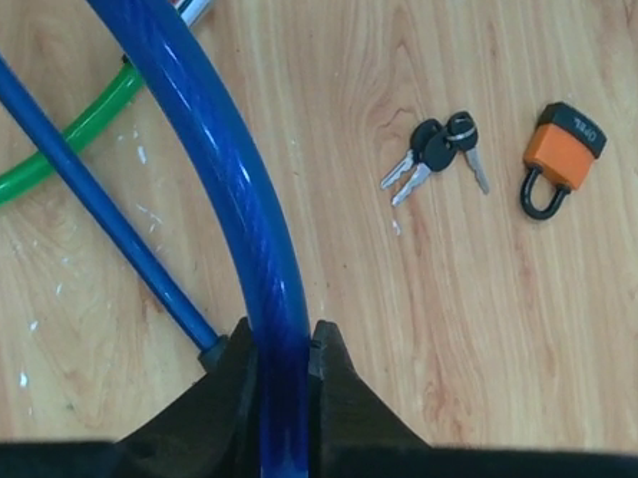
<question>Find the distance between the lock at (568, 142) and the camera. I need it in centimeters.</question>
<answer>roughly 39.5 centimeters</answer>
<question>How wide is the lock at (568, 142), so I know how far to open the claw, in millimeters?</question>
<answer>roughly 43 millimeters</answer>
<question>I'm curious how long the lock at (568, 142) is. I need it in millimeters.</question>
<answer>roughly 69 millimeters</answer>
